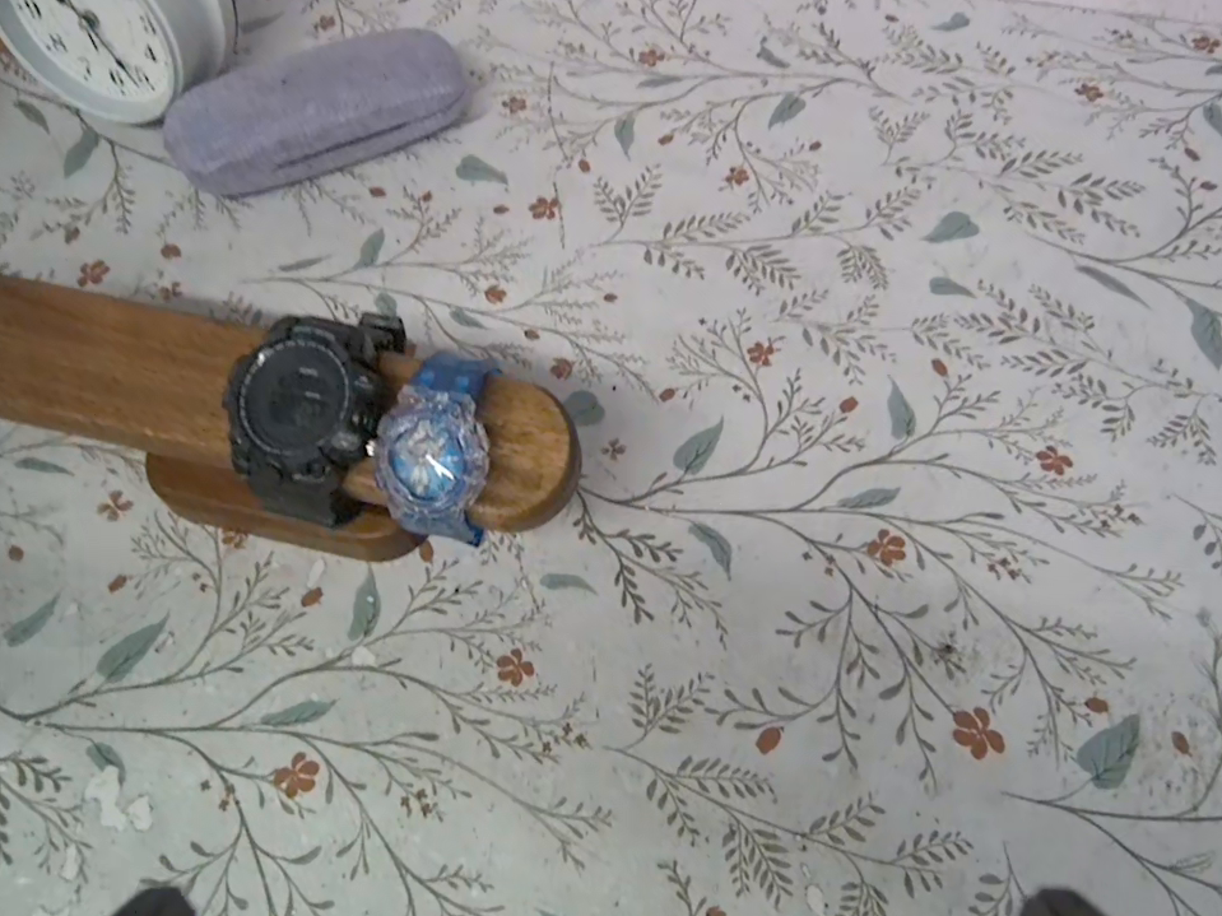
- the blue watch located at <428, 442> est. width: 1.4 inches
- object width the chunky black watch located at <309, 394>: 2.1 inches
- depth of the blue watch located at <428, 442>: 11.0 inches
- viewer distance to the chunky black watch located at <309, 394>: 11.4 inches
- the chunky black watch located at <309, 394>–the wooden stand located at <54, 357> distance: 4.3 inches
